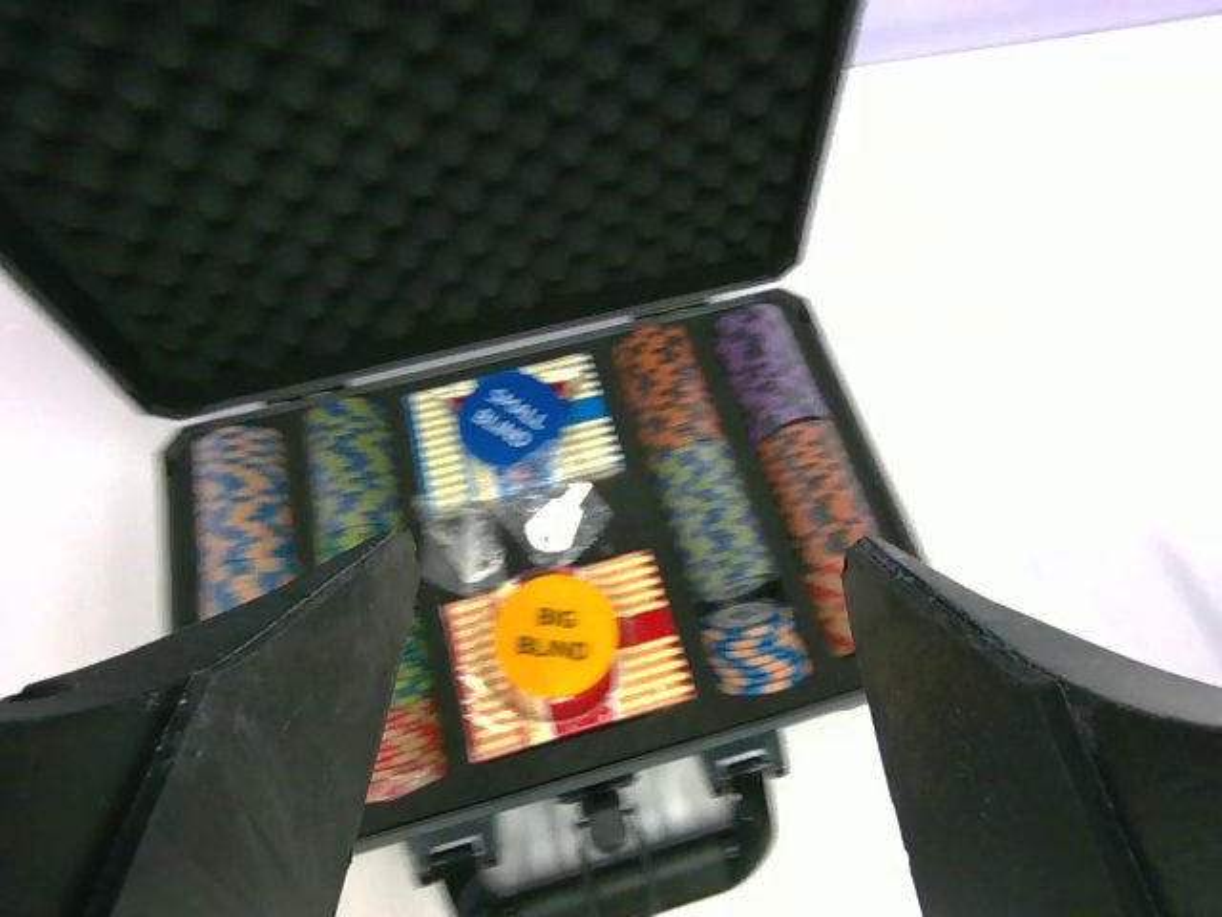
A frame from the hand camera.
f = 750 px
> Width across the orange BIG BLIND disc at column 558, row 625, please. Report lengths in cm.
About 4.9 centimetres.
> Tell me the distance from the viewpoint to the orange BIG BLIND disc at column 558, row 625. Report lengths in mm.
About 300 millimetres.
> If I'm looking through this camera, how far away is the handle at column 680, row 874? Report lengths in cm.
About 31.0 centimetres.
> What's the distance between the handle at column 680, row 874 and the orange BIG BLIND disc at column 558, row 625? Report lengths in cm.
About 11.8 centimetres.
